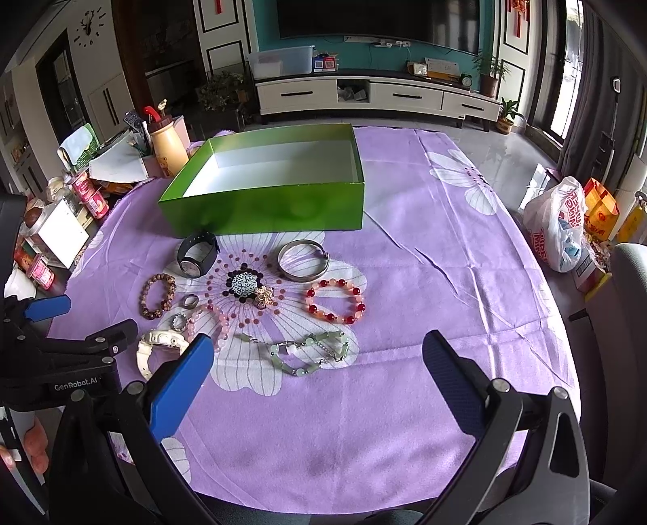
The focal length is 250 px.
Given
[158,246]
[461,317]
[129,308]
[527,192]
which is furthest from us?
[527,192]

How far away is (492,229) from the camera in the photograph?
12.24 inches

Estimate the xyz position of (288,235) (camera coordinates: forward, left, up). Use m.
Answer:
(0.326, 0.042, 0.036)

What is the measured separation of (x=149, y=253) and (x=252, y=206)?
195 mm

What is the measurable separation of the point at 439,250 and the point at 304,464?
0.284m

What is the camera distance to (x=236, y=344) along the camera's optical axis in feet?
0.773

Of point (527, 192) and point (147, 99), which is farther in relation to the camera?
point (147, 99)

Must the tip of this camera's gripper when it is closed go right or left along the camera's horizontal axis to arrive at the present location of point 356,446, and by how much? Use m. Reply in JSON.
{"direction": "right", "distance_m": 0.029}

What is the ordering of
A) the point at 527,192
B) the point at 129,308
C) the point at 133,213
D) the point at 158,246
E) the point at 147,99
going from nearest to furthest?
the point at 129,308, the point at 158,246, the point at 133,213, the point at 527,192, the point at 147,99

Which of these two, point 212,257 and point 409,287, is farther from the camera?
point 212,257

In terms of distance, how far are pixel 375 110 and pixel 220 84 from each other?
1260mm

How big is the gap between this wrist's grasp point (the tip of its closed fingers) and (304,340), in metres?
0.115

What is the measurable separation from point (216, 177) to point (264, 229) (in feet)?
0.696

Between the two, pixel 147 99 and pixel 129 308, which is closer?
pixel 129 308

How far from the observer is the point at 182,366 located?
7.9 centimetres

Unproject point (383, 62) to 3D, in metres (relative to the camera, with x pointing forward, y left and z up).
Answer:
(1.534, -0.538, 1.681)

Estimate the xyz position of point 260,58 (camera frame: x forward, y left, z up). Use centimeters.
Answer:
(131.4, 43.0, 148.8)

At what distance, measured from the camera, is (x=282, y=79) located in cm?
144.8

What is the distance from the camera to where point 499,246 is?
29.1 centimetres

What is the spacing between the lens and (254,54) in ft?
4.193

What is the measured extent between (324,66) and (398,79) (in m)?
0.569

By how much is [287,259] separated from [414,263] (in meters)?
0.153

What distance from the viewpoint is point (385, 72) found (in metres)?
1.502

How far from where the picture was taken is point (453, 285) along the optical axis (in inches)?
10.23

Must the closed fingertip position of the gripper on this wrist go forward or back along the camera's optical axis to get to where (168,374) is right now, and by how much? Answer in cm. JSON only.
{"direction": "back", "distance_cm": 5.6}

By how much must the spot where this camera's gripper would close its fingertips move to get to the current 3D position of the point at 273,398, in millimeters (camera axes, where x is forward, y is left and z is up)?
(71, 43, -87)

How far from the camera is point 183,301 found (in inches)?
10.60
